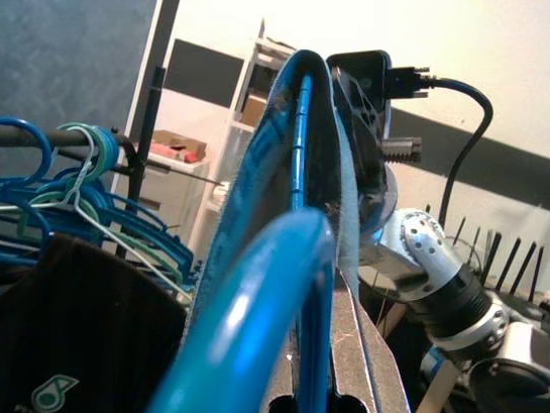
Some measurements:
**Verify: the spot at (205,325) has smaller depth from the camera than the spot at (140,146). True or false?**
True

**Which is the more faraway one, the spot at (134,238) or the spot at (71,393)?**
The spot at (134,238)

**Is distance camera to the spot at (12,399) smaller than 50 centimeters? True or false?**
True

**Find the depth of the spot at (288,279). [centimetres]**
About 6.1 centimeters

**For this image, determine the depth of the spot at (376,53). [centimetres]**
About 28.4 centimeters

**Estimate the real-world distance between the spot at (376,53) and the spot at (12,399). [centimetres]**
About 40.8 centimeters

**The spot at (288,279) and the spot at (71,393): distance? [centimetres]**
About 38.3 centimeters

